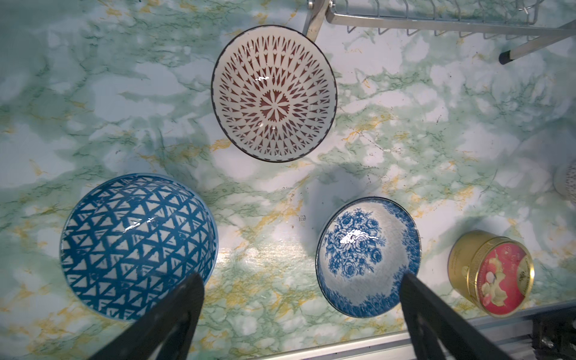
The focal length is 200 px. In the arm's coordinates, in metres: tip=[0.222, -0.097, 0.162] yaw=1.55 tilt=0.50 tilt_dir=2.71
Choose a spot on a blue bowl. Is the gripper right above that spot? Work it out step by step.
Blue bowl: at (369, 245)
Where the gripper would land: (270, 211)
Offset right in the image ≈ 0.125 m
Offset up in the image ≈ -0.043 m
Image right, in the arm's axes = (cos(yaw), sin(yaw)) = (cos(1.55), sin(1.55)) = (0.021, 1.000)
Image up, in the arm's axes = (-sin(yaw), cos(yaw)) = (-1.000, 0.021)
Move = offset right · image right + offset up · image up = 0.125 · (0.021, 1.000) + (-0.043) · (-1.000, 0.021) = (0.046, 0.124) m
Target = tip + move = (0.222, -0.097) + (0.046, 0.124) = (0.268, 0.027) m
Length of the move = √(0.046² + 0.124²) = 0.132 m
Lined up (within 0.02 m)? 0.132 ≥ 0.02, so no
